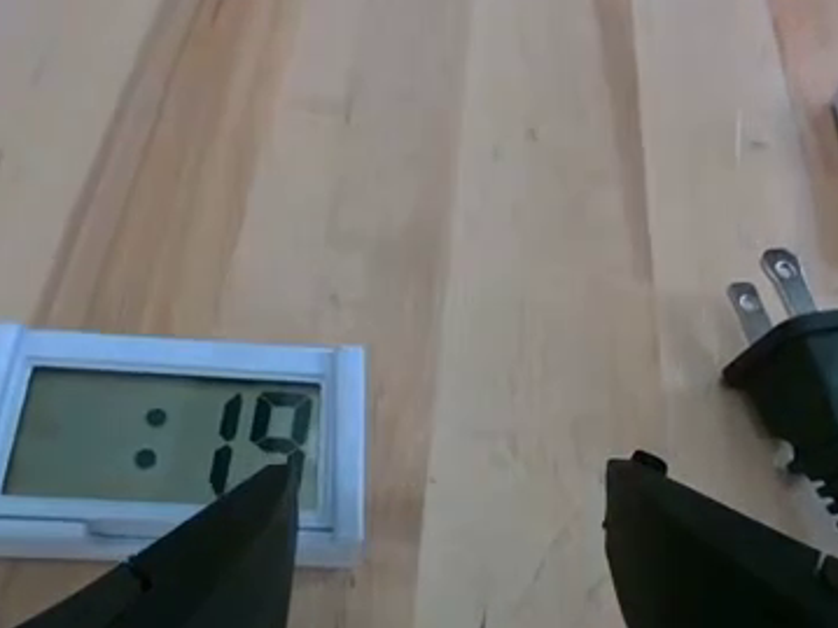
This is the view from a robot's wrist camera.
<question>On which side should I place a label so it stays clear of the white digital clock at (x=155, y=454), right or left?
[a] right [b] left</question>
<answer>a</answer>
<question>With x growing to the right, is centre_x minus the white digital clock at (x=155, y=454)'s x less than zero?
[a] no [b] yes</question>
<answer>a</answer>
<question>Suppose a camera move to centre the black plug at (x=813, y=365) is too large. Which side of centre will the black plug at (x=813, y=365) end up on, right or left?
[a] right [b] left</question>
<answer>b</answer>
